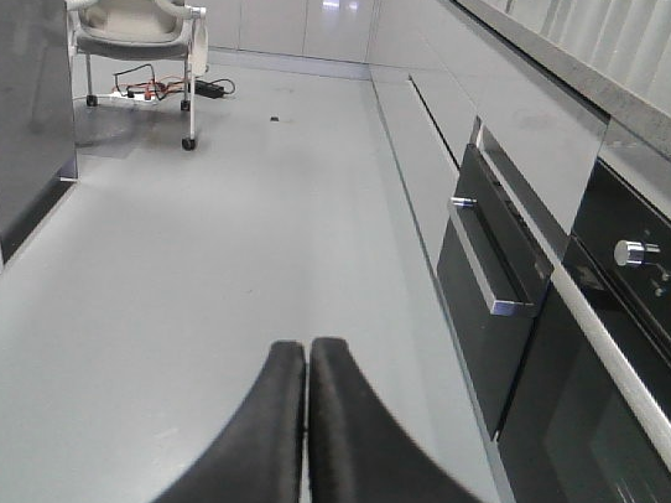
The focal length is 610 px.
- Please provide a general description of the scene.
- The photo shows an indoor area with a smooth, pale grey floor occupying most of the view. Dark-fronted units with a light top edge run along the right side, while a seat on wheeled legs and some cables appear in the background at the upper left. Two dark gripper fingers extend into view from the bottom edge.
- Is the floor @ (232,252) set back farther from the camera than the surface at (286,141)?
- No.
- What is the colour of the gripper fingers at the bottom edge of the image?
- The gripper fingers are black.
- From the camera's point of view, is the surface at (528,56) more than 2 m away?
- No.
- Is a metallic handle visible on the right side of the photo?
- Yes, a metallic handle is visible on the right side of the photo.
